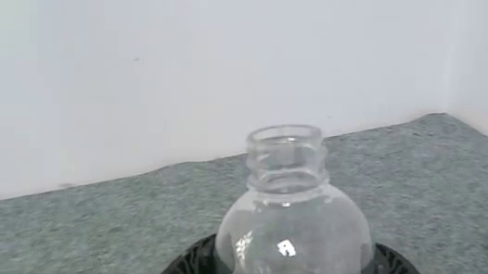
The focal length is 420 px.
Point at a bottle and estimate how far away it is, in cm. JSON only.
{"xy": [295, 248], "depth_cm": 11.1}
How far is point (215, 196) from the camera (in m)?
0.456
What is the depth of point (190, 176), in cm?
49.4
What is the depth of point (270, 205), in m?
0.116
